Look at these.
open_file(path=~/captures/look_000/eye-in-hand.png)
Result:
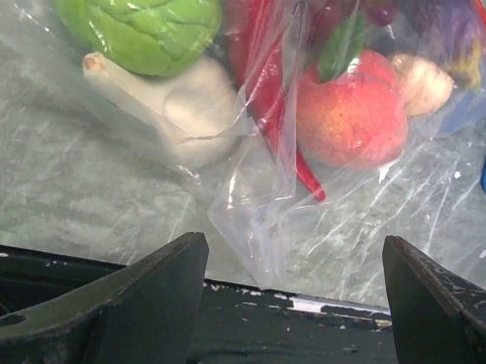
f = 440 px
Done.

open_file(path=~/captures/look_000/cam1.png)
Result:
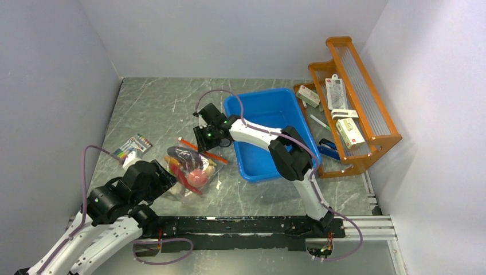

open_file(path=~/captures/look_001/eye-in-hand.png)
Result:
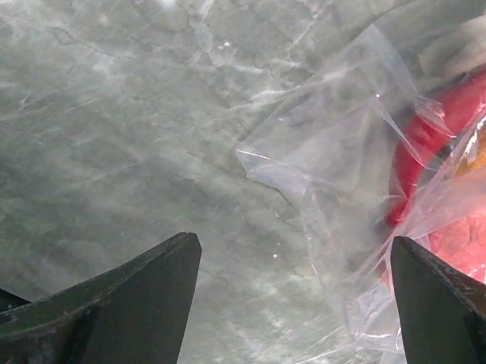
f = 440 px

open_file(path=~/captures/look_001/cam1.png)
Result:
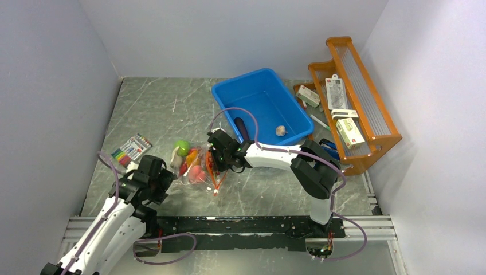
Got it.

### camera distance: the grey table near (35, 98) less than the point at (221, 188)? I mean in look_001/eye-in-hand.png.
Yes.

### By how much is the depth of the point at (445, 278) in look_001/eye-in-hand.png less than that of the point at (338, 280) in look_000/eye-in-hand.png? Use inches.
9.7 inches.

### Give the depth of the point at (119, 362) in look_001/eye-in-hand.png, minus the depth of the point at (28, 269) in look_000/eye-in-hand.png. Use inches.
-6.1 inches.

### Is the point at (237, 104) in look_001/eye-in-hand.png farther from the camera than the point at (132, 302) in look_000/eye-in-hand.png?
Yes.

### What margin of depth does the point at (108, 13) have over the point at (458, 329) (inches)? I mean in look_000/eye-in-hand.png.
4.4 inches.

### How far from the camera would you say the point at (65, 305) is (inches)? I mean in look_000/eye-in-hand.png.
3.6 inches.

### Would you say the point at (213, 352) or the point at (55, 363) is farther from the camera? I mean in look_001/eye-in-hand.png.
The point at (213, 352).

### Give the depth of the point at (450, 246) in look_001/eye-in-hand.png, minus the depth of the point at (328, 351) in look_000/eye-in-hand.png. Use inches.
-6.9 inches.

